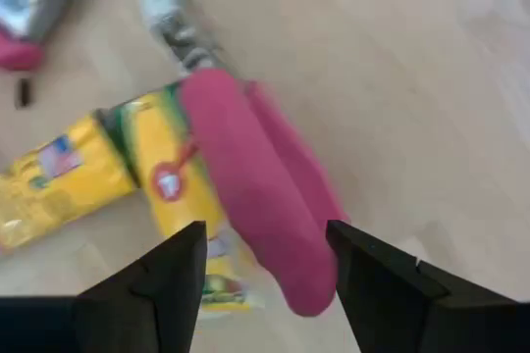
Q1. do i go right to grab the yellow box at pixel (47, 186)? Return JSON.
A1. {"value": false}

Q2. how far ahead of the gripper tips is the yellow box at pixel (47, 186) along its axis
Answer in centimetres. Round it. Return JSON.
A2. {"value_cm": 2}

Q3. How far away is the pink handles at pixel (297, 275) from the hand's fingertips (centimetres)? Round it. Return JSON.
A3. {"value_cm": 2}

